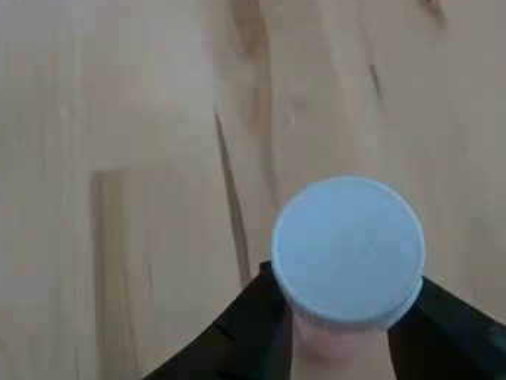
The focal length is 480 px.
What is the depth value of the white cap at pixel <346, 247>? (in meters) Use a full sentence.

In this image, the depth of the white cap at pixel <346, 247> is roughly 0.080 meters.

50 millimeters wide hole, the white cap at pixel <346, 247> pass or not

Yep.

